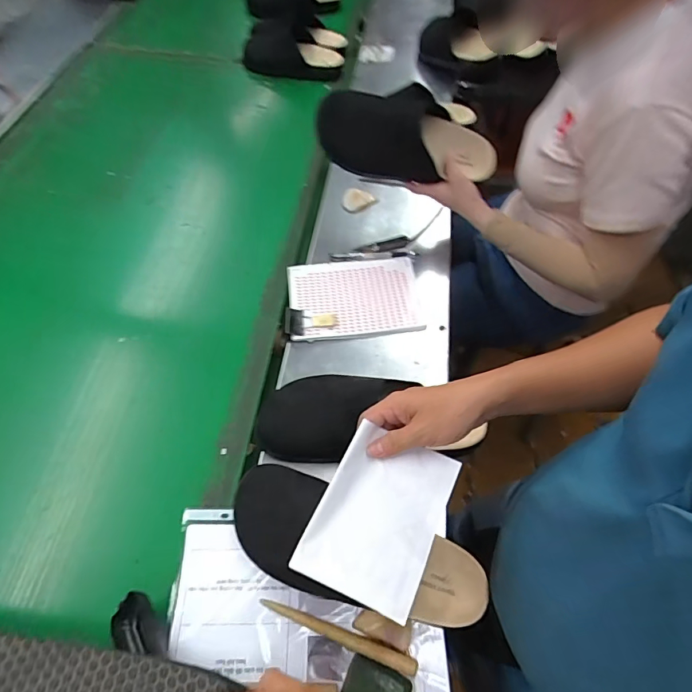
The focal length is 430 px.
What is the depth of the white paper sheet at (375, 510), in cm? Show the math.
Edges: (433, 451), (357, 602)
Actual span parallel to the image plane ≈ 15.8 cm
Span in pixels = √((433 - 357)² + (602 - 451)²) = 169 px
Depth = focal length · actual span / span in pixels = 430 · 15.8 / 169 = 40.2 cm
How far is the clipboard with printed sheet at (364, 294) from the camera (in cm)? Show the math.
Edges: (289, 306), (420, 296)
Actual span parallel to the image plane ≈ 21.6 cm
Span in pixels = √((420 - 289)² + (306 - 296)²) = 131 px
Depth = focal length · actual span / span in pixels = 430 · 21.6 / 131 = 70.9 cm
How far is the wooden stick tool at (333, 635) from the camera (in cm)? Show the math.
Edges: (262, 599), (417, 670)
Actual span parallel to the image plane ≈ 18.4 cm
Span in pixels = √((417 - 262)² + (670 - 599)²) = 170 px
Depth = focal length · actual span / span in pixels = 430 · 18.4 / 170 = 46.5 cm
